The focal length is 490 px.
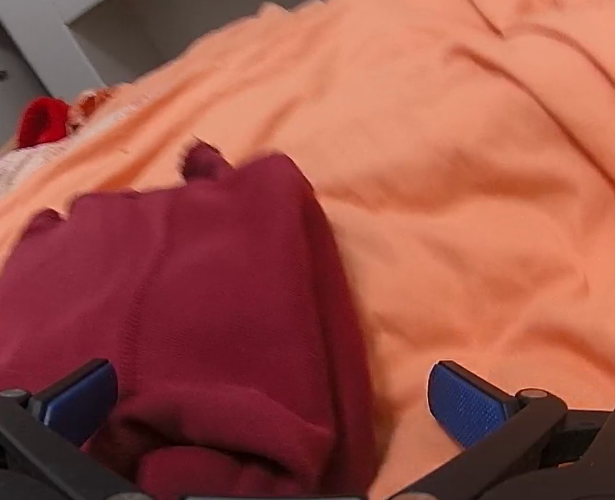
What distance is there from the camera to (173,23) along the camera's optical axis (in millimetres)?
2211

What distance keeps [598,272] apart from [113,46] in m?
2.27

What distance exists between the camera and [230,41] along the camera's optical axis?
1103 mm

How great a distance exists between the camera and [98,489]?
0.06m

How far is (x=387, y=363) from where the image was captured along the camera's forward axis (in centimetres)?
18.9

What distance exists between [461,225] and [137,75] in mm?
2243

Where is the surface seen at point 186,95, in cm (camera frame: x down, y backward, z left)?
(-18.6, -55.4, 14.4)

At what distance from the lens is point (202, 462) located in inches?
4.17

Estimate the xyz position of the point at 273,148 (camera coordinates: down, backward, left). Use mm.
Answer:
(-73, -345, 24)

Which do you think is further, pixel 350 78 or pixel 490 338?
pixel 350 78

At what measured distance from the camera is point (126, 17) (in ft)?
6.85

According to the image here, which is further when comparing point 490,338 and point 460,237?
point 460,237

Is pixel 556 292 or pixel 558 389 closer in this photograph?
pixel 558 389

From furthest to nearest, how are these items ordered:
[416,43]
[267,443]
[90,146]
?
1. [90,146]
2. [416,43]
3. [267,443]

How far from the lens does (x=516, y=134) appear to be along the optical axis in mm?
222

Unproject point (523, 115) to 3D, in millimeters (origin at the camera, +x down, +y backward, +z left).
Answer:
(-67, -221, -109)

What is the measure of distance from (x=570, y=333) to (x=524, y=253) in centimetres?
5.5

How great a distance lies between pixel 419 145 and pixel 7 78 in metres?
2.46

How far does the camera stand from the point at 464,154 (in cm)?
23.2

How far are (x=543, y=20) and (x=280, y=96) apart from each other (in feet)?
0.74

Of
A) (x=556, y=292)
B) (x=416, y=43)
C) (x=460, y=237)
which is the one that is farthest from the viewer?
(x=416, y=43)

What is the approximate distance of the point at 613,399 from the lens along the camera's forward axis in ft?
0.41

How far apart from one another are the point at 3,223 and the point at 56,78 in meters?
1.69
